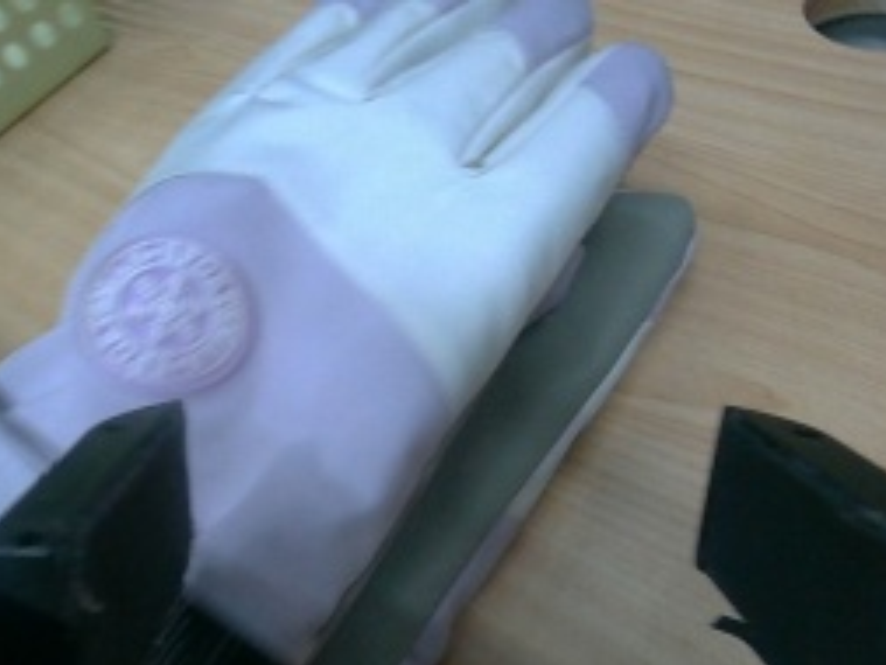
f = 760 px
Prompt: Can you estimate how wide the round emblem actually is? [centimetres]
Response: About 3.0 cm.

